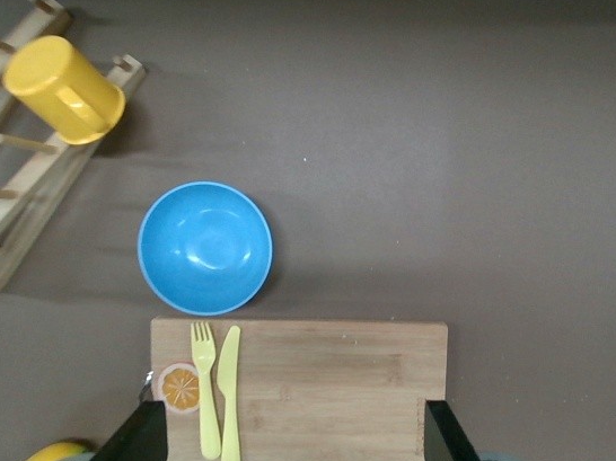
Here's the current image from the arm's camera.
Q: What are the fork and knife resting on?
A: They are resting on the wooden cutting board.
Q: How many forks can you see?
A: There is one fork.
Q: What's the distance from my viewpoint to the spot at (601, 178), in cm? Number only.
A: 47.7
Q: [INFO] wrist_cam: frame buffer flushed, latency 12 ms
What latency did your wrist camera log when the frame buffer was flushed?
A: The logged latency was 12 ms.
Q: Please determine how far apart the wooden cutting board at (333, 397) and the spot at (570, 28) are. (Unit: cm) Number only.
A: 48.6
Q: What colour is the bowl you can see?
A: Bright blue
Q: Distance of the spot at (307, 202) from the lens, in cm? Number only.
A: 48.9
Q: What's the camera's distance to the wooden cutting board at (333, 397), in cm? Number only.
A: 48.2
